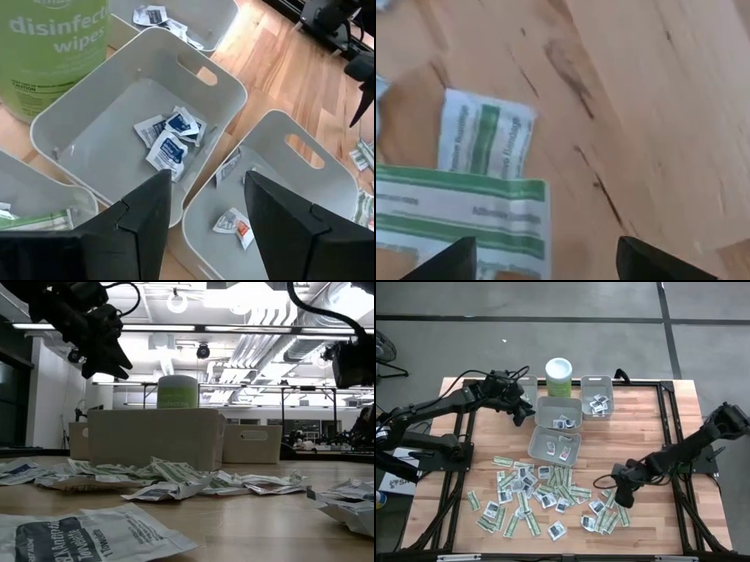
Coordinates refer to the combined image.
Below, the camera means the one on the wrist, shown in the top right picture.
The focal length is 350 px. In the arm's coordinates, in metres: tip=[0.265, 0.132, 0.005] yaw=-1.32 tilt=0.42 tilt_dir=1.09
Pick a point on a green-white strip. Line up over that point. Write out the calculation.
Green-white strip: pixel (450, 211)
Where the gripper would land: (562, 238)
Offset right in the picture ~ -0.040 m
Offset up in the picture ~ 0.008 m
Picture right, in the arm's axes = (cos(yaw), sin(yaw)) = (cos(-1.32), sin(-1.32)) = (0.248, -0.969)
Picture up, in the arm's axes = (-sin(yaw), cos(yaw)) = (0.969, 0.248)
Move = offset right * picture right + offset up * picture up = -0.040 * (0.248, -0.969) + 0.008 * (0.969, 0.248) = (-0.002, 0.041) m
Goal = tip + move = (0.265, 0.132) + (-0.002, 0.041) = (0.263, 0.173) m
Distance to move = sqrt((-0.002)**2 + 0.041**2) = 0.041 m
Lined up before moving (within 0.02 m)? 0.041 >= 0.02, so no
